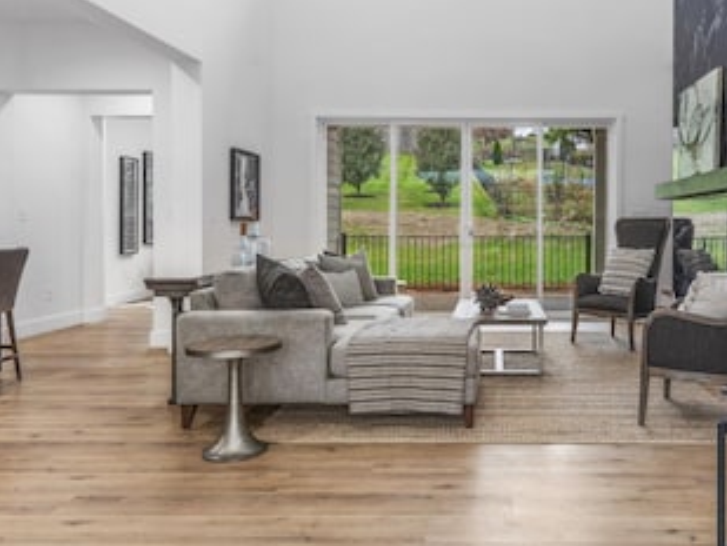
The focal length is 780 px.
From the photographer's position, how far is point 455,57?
26.4ft

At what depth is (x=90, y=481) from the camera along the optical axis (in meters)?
3.43

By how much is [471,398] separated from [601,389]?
1152 millimetres

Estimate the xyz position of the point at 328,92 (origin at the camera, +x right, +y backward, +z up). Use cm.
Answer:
(-34, -828, 188)

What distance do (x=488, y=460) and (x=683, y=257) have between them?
4115 mm

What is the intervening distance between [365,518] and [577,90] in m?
6.14

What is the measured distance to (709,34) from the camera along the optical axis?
20.3ft

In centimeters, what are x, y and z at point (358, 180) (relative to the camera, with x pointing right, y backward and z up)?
(-2, -852, 101)

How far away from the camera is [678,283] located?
675cm

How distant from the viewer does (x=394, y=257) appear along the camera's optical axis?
8.48m

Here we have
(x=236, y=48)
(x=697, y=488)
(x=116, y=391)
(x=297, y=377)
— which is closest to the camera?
(x=697, y=488)

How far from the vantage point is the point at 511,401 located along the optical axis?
14.5 ft

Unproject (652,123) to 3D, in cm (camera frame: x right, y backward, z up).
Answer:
(299, -766, 154)

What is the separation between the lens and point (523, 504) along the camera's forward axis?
285cm

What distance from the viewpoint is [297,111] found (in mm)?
8312

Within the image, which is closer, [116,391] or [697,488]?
[697,488]

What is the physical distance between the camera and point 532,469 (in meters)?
3.23

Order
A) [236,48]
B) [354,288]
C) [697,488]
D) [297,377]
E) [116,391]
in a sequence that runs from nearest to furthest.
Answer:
1. [697,488]
2. [297,377]
3. [116,391]
4. [354,288]
5. [236,48]

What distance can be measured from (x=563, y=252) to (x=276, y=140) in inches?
127

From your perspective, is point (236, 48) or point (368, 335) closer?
point (368, 335)

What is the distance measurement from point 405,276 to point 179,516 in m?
5.75

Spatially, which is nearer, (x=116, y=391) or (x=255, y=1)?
(x=116, y=391)

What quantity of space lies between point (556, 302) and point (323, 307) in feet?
13.8
